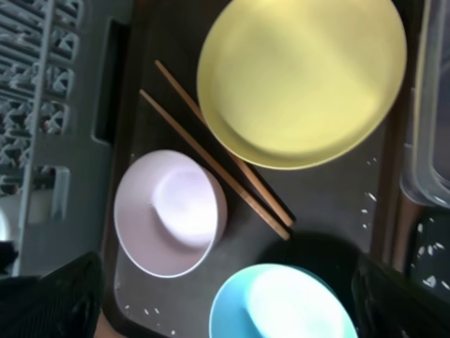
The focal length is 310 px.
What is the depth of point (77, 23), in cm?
32.9
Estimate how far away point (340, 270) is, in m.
0.261
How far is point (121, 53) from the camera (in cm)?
38.2
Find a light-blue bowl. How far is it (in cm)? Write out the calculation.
Location: (275, 301)
Endpoints: (214, 300), (337, 300)
Apparent size = 337 − 214 = 123 px
Real size ≈ 10.4 cm
Distance = focal length × real size ÷ apparent size = 310 × 10.4 ÷ 123 = 26.2 cm
